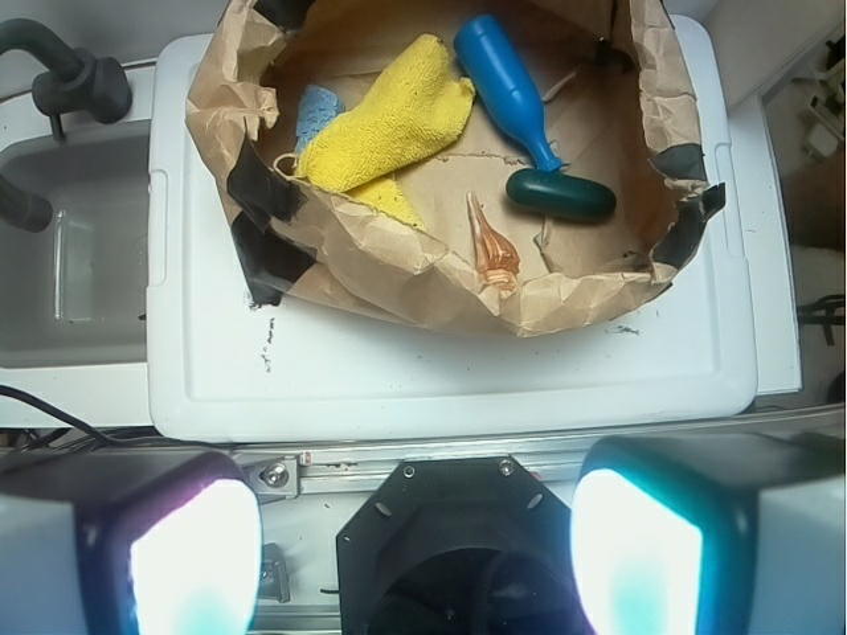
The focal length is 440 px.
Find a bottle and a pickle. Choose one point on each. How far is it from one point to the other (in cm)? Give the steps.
Bottle: at (508, 84), depth ~ 26.5 cm
Pickle: at (561, 196), depth ~ 26.8 cm
Gap in the image plane ~ 7.7 cm
Depth gap = 26.8 - 26.5 = 0.3 cm
Straight-line distance = sqrt(gap in the image plane**2 + depth gap**2) = sqrt(7.7**2 + 0.3**2) = 7.7 cm
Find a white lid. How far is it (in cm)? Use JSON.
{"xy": [450, 385], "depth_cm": 28.4}
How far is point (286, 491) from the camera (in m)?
0.282
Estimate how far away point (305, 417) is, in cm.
28.3
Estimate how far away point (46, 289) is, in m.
0.322
